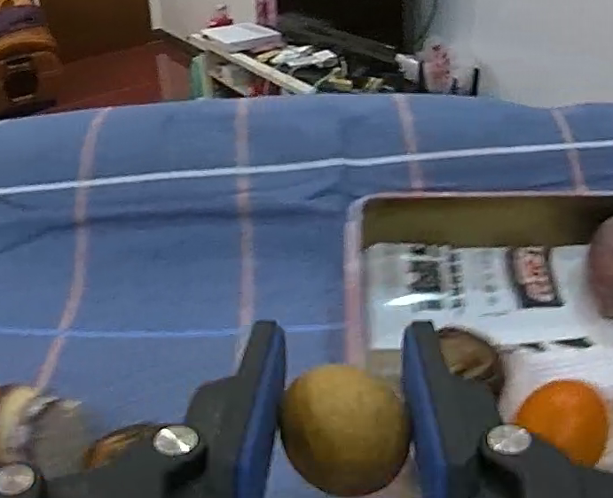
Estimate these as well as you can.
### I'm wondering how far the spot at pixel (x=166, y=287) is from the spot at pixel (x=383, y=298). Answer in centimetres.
About 10.5 centimetres.

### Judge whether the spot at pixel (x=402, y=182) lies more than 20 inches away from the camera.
No.

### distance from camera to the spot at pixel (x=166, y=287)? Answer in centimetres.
About 26.2 centimetres.

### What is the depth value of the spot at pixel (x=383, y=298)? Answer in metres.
About 0.245 metres.

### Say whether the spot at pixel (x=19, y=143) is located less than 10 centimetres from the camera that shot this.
No.

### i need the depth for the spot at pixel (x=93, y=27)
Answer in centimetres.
About 378.6 centimetres.

